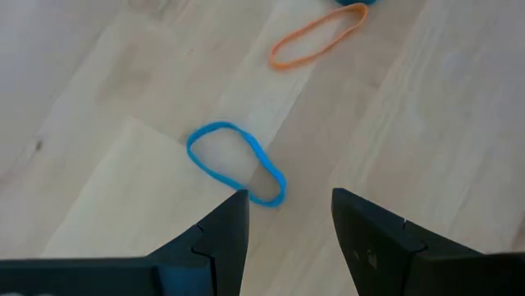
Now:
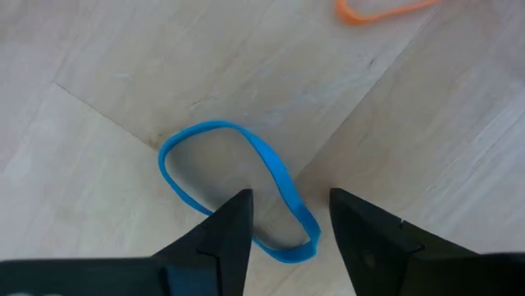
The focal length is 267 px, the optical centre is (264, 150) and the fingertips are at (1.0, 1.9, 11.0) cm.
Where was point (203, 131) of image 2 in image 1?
[212, 131]
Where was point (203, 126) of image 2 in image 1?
[210, 126]
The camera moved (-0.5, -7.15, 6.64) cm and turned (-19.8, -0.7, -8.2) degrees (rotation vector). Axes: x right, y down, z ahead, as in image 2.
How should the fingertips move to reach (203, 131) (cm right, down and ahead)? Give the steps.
In image 1: (212, 131)
Lens distortion: small
Corrected for the turn = (212, 131) rotated by (19.8, 0.7, 8.2) degrees = (221, 24)
Disparity in y = 24 - 131 = -107 px
Pixels from centre = 24 - 150 = -126 px
Depth = (focal length * move down - pixels from centre * move ahead) / disparity = (267 * (-7.15) - (-126) * 6.64) / (-107) = (-1909.05 - (-836.64)) / (-107) = -1072.41 / (-107) = 10.0 cm
Right of the camera = (x - centre x) * depth / focal length = (203 - 264) * 10.0 / 267 = -2.3 cm
Down from the camera = (y - centre y) * depth / focal length = (131 - 150) * 10.0 / 267 = -0.7 cm
Offset = (right, down, depth) - fingertips = (-2.3, -0.7, 10.0) - (1.0, 1.9, 11.0) = (-3.3, -2.6, -1.0) cm
Between the fingers? no
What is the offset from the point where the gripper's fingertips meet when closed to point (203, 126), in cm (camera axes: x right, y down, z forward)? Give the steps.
In image 1: (210, 126)
Lens distortion: small
Corrected for the turn = (210, 126) rotated by (19.8, 0.7, 8.2) degrees = (219, 18)
Disparity in y = 18 - 126 = -108 px
Pixels from centre = 18 - 150 = -132 px
Depth = (focal length * move down - pixels from centre * move ahead) / disparity = (267 * (-7.15) - (-132) * 6.64) / (-108) = (-1909.05 - (-876.48)) / (-108) = -1032.57 / (-108) = 9.6 cm
Right of the camera = (x - centre x) * depth / focal length = (203 - 264) * 9.6 / 267 = -2.2 cm
Down from the camera = (y - centre y) * depth / focal length = (126 - 150) * 9.6 / 267 = -0.9 cm
Offset = (right, down, depth) - fingertips = (-2.2, -0.9, 9.6) - (1.0, 1.9, 11.0) = (-3.2, -2.8, -1.4) cm
Between the fingers? no
